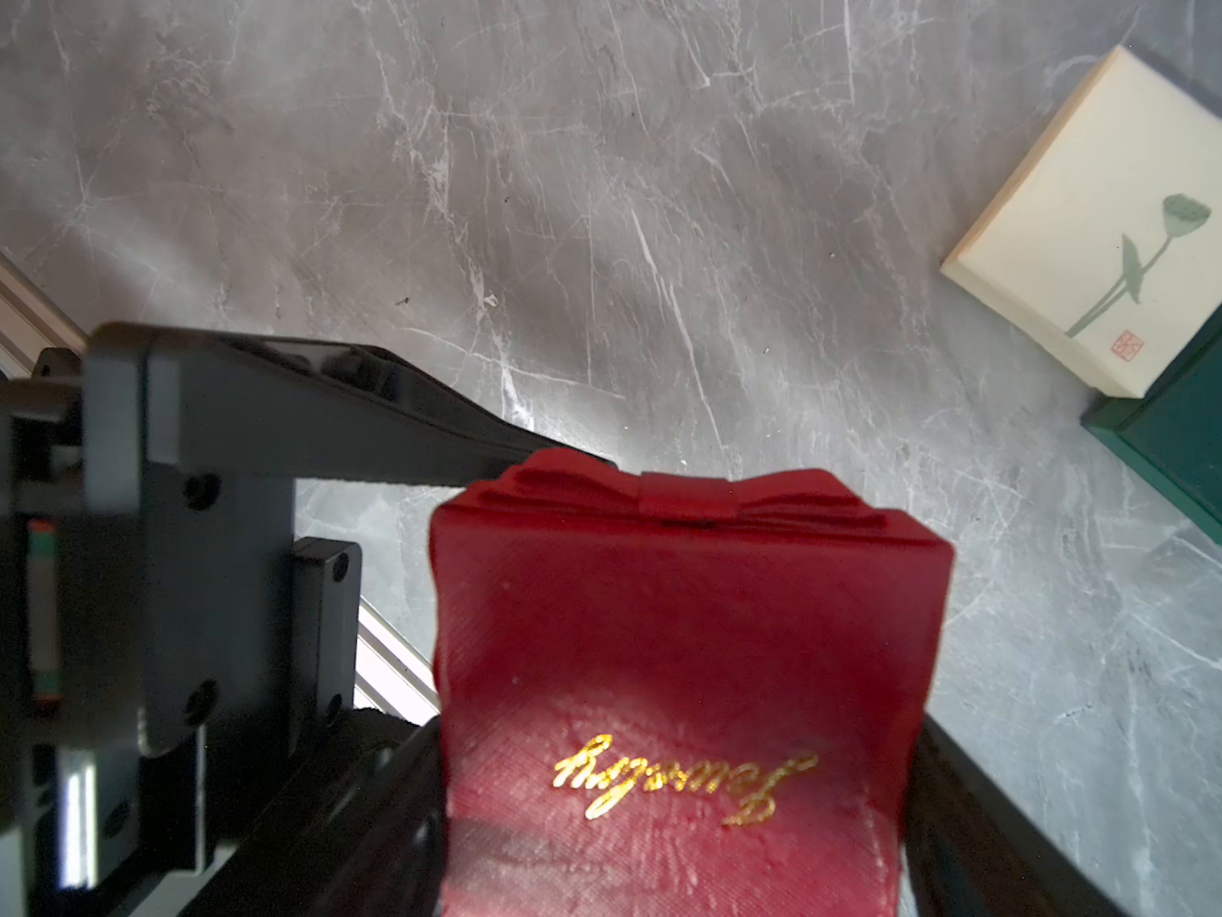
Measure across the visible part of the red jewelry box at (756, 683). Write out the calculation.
Physical size ≈ 8.0 cm
Edge pixels: (438, 683), (929, 683)
Size in pixels = 929 - 438 = 491 px
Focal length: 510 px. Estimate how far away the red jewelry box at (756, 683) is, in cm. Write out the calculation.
Distance from the camera = focal length * physical size / size in pixels = 510 * 8.0 / 491 = 8.3 cm
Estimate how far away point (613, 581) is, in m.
0.081
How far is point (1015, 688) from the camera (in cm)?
26.2
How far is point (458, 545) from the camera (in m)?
0.080
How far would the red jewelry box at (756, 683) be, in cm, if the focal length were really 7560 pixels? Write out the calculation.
Distance from the camera = focal length * physical size / size in pixels = 7560 * 8.0 / 491 = 123.2 cm
